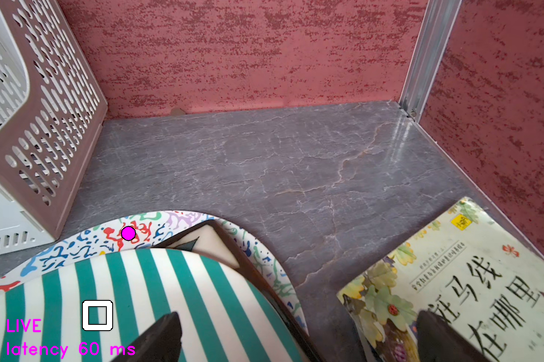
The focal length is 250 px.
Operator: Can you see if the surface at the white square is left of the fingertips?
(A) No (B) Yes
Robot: B
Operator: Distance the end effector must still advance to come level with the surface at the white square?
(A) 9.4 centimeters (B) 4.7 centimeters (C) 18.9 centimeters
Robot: B
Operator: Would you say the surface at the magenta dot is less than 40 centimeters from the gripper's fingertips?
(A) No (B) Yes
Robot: B
